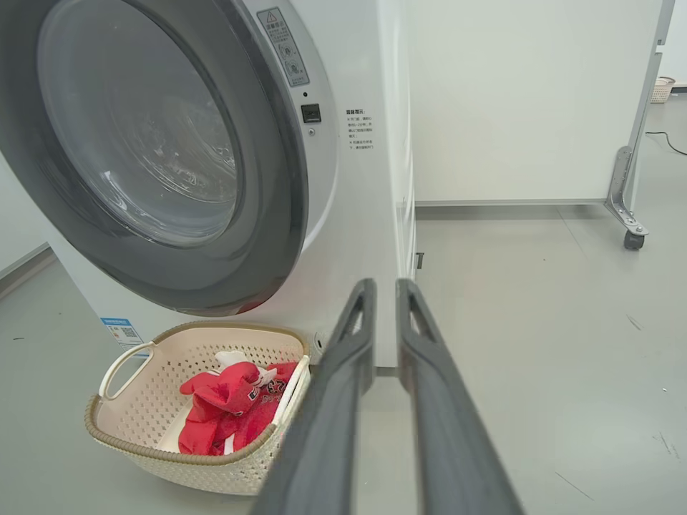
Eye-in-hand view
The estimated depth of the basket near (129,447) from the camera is 43.1 cm.
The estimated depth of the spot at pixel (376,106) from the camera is 38.7 cm.
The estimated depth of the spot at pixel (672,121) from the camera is 173.9 cm.
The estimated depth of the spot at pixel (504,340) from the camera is 66.0 cm.
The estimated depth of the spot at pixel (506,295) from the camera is 77.7 cm.
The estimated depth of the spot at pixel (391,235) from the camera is 46.5 cm.
